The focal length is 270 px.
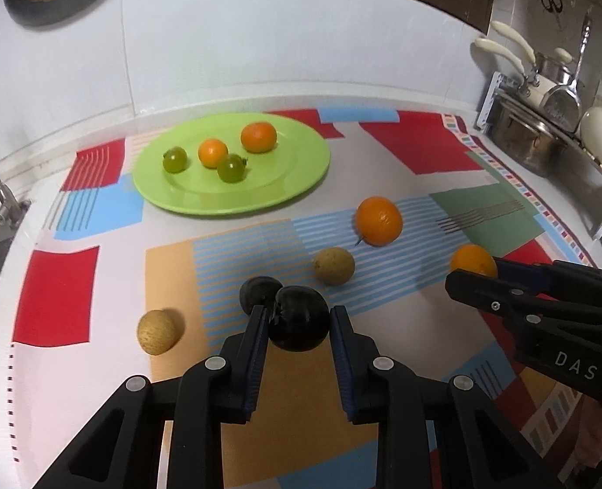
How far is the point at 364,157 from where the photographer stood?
32.7cm

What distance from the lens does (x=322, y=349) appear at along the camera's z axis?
15.8cm

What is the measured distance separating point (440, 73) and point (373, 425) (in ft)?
1.930

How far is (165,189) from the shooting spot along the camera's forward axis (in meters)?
0.231

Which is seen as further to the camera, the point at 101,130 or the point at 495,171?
the point at 495,171

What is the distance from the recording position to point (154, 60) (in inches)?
10.21

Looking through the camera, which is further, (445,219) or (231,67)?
(231,67)

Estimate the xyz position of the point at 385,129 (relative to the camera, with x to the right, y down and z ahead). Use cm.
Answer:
(13.9, -18.8, 39.7)

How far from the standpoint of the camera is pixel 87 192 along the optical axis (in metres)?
0.239

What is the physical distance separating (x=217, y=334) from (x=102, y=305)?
9.7 centimetres

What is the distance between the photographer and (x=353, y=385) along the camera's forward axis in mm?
71

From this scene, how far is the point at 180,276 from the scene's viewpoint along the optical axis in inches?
7.30

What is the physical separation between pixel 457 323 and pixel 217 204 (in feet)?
0.712

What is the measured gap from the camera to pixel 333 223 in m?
0.237

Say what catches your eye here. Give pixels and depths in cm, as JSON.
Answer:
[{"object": "dark plum", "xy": [299, 324], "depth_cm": 10.9}, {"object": "green plate", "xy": [293, 185], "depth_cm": 24.6}]

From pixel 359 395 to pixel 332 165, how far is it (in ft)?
0.894

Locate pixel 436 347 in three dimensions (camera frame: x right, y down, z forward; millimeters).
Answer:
(95, 72, 162)

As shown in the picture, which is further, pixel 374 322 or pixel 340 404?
pixel 374 322
